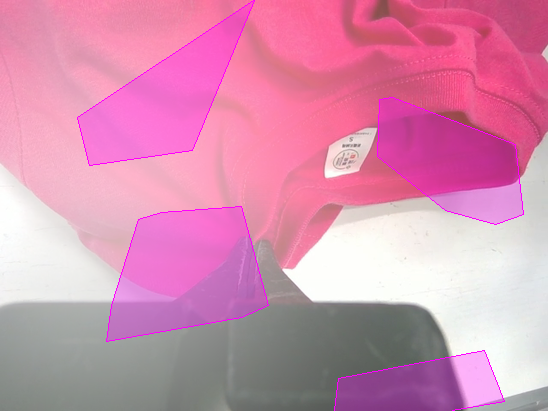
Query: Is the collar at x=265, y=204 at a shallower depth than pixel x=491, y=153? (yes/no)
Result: yes
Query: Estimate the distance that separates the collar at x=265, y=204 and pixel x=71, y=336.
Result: 5.4 in
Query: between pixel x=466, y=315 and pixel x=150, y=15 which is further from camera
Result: pixel x=466, y=315
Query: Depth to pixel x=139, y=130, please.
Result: 6.2 in
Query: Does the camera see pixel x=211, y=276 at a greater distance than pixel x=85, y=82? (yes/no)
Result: no
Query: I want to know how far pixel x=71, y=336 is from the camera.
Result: 1.3 in
